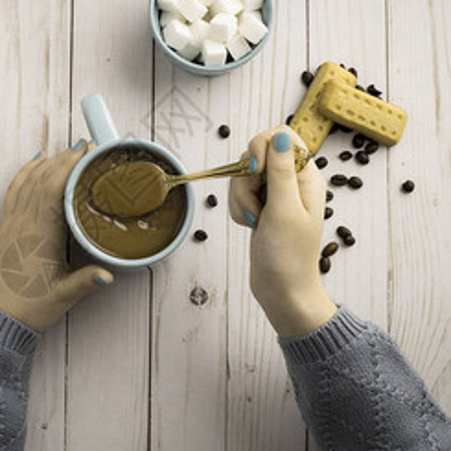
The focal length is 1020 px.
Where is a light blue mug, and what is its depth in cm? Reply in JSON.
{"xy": [105, 146], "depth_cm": 67.8}
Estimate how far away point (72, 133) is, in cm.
76.4
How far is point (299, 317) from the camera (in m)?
0.688
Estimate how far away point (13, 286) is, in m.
0.738
